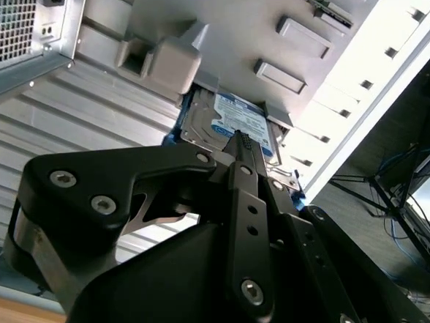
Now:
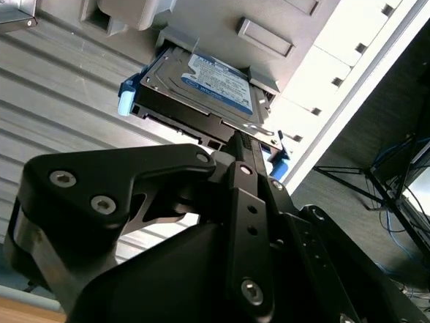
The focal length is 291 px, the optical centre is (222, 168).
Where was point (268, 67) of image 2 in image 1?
[282, 101]
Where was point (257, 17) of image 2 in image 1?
[273, 60]
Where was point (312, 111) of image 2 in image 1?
[321, 139]
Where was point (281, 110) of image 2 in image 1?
[293, 139]
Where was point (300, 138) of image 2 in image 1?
[310, 163]
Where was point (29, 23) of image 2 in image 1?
[69, 65]
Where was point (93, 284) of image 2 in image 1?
on the gripper
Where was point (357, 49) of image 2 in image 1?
[363, 85]
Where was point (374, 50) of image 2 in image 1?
[379, 86]
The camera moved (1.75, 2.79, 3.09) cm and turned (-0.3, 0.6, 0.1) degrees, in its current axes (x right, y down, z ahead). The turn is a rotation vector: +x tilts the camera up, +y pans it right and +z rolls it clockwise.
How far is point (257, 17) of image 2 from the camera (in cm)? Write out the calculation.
Same point in image 1: (273, 60)
Lens distortion: small
With the camera's turn undone = (273, 60) rotated by (0.3, -0.6, -0.1) degrees = (270, 58)
Parallax in y = 58 − 17 = 41 px
Pixels from centre = 58 − 168 = -110 px
Depth = (focal length × move down − pixels from centre × move ahead) ÷ parallax = (291 × 2.79 − (-110) × 3.09) ÷ 41 = (811.89 − (-339.9)) ÷ 41 = 1151.79 ÷ 41 = 28.1 cm
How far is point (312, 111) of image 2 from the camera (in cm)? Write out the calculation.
Same point in image 1: (321, 139)
Lens distortion: small
With the camera's turn undone = (321, 139) rotated by (0.3, -0.6, -0.1) degrees = (318, 137)
Parallax in y = 137 − 111 = 26 px
Pixels from centre = 137 − 168 = -31 px
Depth = (focal length × move down − pixels from centre × move ahead) ÷ parallax = (291 × 2.79 − (-31) × 3.09) ÷ 26 = (811.89 − (-95.79)) ÷ 26 = 907.68 ÷ 26 = 34.9 cm
